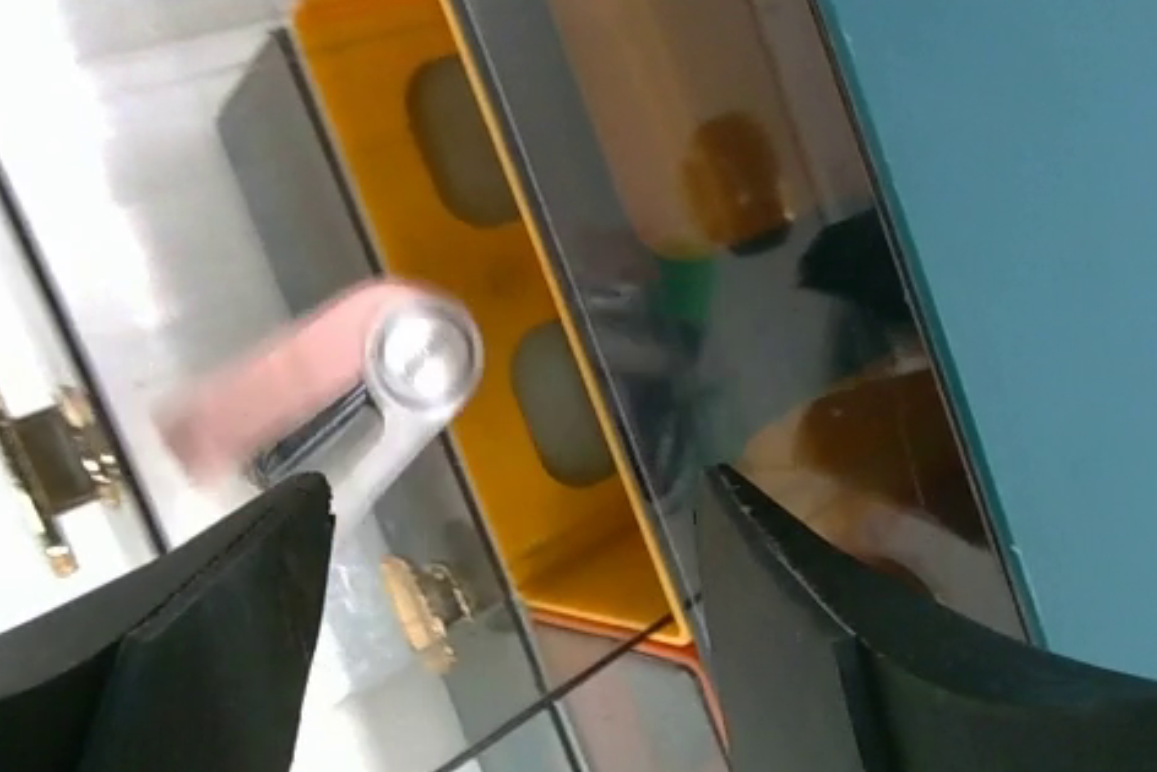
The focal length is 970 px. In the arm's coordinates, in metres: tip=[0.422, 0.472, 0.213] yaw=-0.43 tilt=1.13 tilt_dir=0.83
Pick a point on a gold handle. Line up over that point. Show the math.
Gold handle: at (55, 449)
Going straight down, the gripper lands at: (367, 502)
Error right in the image ≈ -0.059 m
Error up in the image ≈ 0.008 m
Image right, in the arm's axes = (cos(yaw), sin(yaw)) = (cos(-0.43), sin(-0.43)) = (0.909, -0.417)
Image up, in the arm's axes = (-sin(yaw), cos(yaw)) = (0.417, 0.909)
Move = error right · image right + error up · image up = -0.059 · (0.909, -0.417) + 0.008 · (0.417, 0.909) = (-0.050, 0.032) m
New position = tip + move = (0.422, 0.472) + (-0.050, 0.032) = (0.372, 0.504) m
Distance to move = √((-0.050)² + 0.032²) = 0.059 m
Lined up before the move (within 0.02 m)? 0.059 ≥ 0.02, so no
